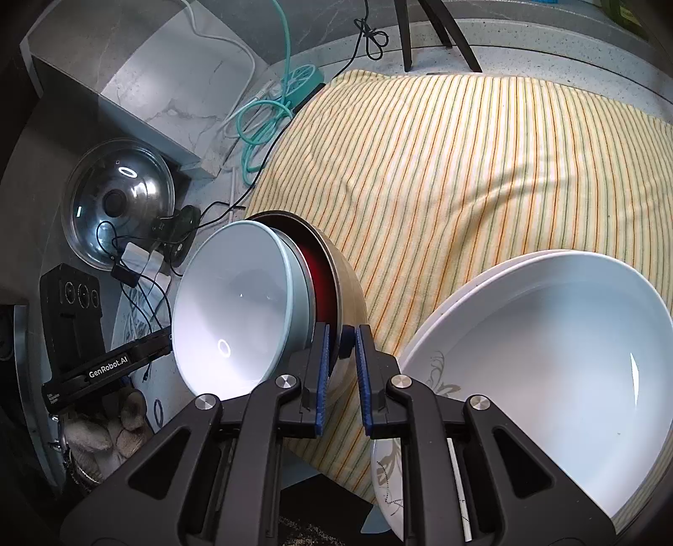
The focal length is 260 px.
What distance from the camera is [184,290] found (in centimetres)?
16.0

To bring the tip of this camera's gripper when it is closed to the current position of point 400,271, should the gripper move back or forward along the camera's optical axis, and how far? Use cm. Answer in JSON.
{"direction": "forward", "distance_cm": 5.3}

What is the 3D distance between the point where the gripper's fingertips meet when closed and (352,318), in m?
0.01

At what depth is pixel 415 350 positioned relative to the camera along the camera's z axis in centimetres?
10.7

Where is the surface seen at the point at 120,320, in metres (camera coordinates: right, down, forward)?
(-0.592, 0.148, 0.516)

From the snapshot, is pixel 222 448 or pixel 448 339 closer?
pixel 222 448

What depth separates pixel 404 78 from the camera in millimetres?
250

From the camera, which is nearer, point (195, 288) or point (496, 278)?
point (496, 278)

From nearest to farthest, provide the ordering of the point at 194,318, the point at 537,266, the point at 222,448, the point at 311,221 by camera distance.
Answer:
the point at 222,448
the point at 537,266
the point at 194,318
the point at 311,221

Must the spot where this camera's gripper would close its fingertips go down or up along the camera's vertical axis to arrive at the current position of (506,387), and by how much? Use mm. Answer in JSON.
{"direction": "down", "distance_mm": 31}

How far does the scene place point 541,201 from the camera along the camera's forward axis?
13.7cm

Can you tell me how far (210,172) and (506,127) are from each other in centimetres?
50.5

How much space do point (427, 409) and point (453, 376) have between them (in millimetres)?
62

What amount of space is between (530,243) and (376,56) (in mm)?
418

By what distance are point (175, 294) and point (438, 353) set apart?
460 mm

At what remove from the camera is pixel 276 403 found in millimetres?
67

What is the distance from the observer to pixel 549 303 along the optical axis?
102 millimetres

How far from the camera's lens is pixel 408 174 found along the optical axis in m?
0.20

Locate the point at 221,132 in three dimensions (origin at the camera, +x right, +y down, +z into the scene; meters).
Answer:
(-0.239, -0.278, 0.449)

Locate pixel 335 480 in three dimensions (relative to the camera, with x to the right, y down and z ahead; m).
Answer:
(-0.002, 0.169, 0.154)

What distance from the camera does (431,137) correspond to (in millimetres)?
200

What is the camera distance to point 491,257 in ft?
0.49

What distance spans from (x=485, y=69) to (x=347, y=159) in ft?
0.80

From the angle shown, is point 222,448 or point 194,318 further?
point 194,318

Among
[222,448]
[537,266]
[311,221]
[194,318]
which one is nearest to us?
[222,448]

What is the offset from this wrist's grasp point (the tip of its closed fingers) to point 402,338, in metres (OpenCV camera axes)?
(0.043, 0.012, 0.038)

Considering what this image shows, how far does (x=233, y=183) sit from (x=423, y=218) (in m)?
0.33
